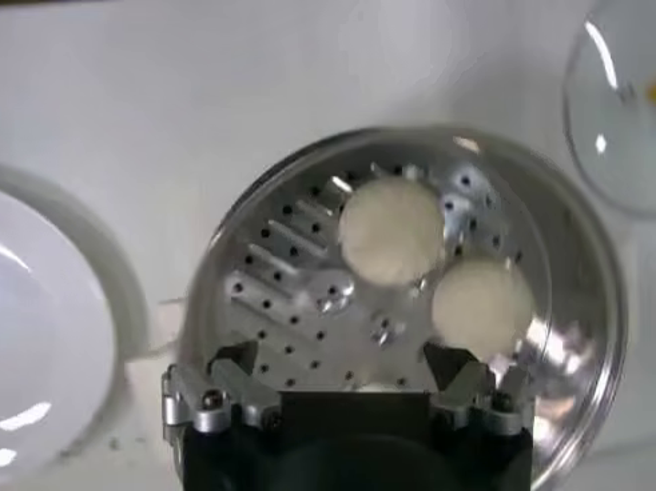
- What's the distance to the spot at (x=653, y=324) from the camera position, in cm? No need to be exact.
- Somewhere near 57 centimetres.
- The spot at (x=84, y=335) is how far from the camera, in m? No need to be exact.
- The depth is 0.44 metres.
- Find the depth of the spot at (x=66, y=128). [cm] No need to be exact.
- It's about 41 centimetres away.
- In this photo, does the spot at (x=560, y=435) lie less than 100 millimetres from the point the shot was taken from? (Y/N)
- N.
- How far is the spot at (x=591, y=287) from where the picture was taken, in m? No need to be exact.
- Roughly 0.31 metres from the viewpoint.
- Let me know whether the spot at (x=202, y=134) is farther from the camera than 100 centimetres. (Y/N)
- N.
